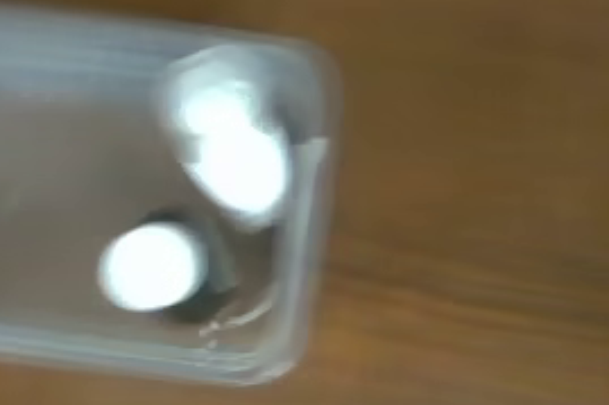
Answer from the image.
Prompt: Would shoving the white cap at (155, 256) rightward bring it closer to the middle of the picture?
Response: yes

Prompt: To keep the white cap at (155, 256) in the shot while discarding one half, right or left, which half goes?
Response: right

